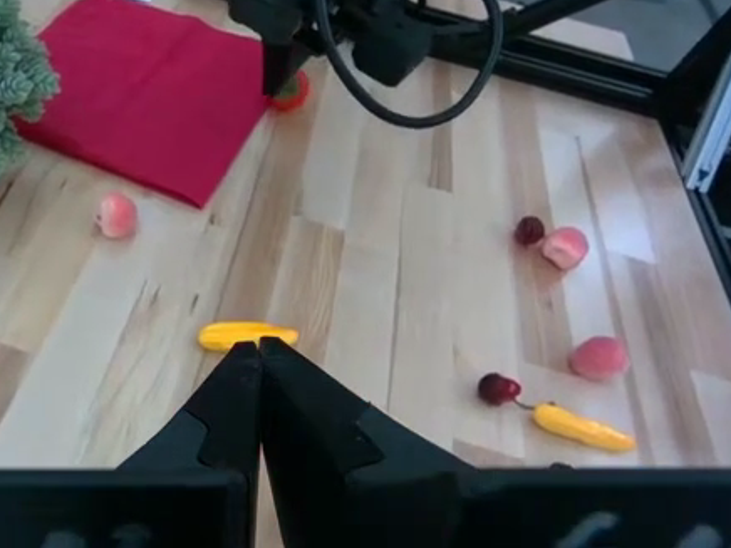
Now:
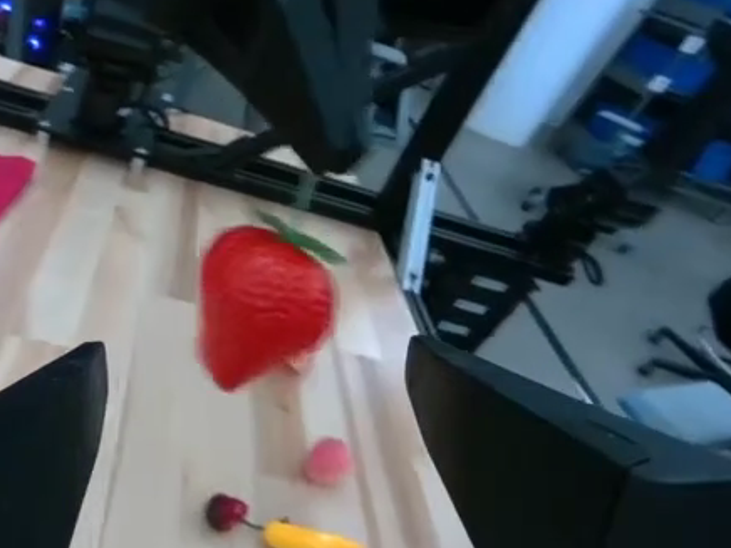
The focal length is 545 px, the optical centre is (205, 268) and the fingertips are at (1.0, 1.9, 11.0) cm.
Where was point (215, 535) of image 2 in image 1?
[486, 407]
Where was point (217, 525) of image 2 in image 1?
[489, 399]
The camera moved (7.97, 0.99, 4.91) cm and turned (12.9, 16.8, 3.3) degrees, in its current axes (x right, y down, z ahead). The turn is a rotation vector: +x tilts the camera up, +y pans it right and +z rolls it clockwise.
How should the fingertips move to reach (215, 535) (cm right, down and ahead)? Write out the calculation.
Match in image 1: (486, 407)
Lens distortion: small
With the camera's turn undone = (486, 407) rotated by (-12.9, -16.8, -3.3) degrees = (330, 514)
Parallax in x = 330 - 215 = 115 px
Pixels from centre = 330 - 205 = 125 px
Depth = (focal length × move right - pixels from centre × move ahead) / parallax = (545 × 7.97 - 125 × 4.91) / 115 = (4343.65 - 613.75) / 115 = 3729.9 / 115 = 32.4 cm
Right of the camera = (x - centre x) × depth / focal length = (215 - 205) × 32.4 / 545 = 0.6 cm
Down from the camera = (y - centre y) × depth / focal length = (535 - 268) × 32.4 / 545 = 15.9 cm
Offset = (right, down, depth) - fingertips = (0.6, 15.9, 32.4) - (1.0, 1.9, 11.0) = (-0.4, 14.0, 21.4) cm
Would the fingertips close on that exact spot? no
